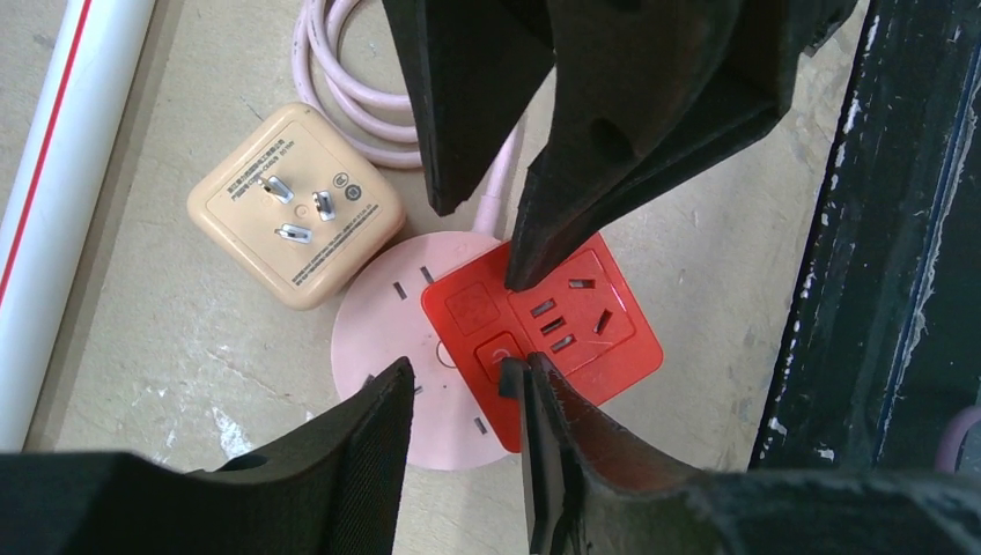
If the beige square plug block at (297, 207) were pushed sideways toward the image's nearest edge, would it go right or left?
left
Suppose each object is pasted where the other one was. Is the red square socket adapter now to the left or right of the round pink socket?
left
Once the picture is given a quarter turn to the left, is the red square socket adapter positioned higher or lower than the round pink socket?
higher
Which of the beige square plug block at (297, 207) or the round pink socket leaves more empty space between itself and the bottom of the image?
the beige square plug block
